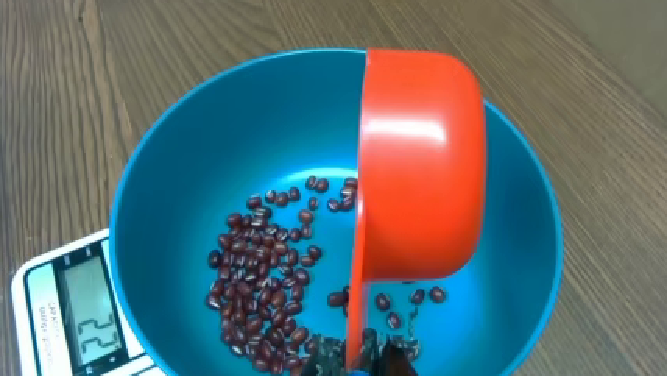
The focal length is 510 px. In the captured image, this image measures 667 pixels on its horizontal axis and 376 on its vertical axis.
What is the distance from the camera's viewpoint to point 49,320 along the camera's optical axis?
249 mm

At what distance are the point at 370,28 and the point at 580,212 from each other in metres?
0.218

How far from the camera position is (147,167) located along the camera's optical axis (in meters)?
0.204

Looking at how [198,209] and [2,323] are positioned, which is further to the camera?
[2,323]

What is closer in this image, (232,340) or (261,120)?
(232,340)

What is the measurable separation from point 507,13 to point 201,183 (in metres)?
0.331

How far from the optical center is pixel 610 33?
0.400 metres

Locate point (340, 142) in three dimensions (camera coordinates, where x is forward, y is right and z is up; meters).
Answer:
(0.269, 0.004, 0.024)

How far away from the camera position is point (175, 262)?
0.222 metres

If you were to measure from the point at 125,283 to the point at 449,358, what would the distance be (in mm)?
131

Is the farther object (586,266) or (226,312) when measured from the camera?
(586,266)

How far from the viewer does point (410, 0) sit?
0.439 meters

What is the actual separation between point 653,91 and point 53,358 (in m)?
0.430

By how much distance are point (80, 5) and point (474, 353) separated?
15.26 inches

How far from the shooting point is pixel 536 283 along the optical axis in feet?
0.604

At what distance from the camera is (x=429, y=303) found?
0.234 m

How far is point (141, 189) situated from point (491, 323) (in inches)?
5.92

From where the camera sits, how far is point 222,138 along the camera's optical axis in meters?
0.240

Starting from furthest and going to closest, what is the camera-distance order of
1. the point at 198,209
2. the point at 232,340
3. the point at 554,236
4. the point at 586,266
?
the point at 586,266
the point at 198,209
the point at 232,340
the point at 554,236

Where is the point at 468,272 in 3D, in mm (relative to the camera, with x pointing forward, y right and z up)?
(236, 64, -40)

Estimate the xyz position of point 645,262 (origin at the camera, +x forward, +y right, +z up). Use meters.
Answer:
(0.300, 0.194, -0.047)

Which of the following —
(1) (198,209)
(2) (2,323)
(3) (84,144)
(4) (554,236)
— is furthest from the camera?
(3) (84,144)

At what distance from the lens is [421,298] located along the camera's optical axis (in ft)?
0.769
